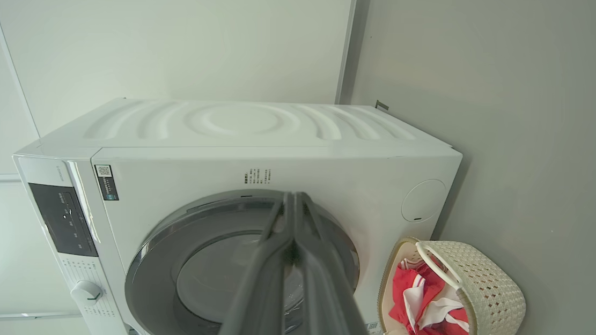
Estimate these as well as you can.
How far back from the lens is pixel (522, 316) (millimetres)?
Approximately 371 mm.
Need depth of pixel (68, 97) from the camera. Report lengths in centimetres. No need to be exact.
Pixel (68, 97) sits about 72 cm away.
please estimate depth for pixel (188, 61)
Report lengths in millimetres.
It's roughly 782 mm from the lens.
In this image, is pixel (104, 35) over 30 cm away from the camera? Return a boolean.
True
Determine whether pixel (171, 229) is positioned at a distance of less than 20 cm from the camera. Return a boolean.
False
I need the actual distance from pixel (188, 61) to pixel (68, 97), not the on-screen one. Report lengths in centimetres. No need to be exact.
Approximately 36 cm.
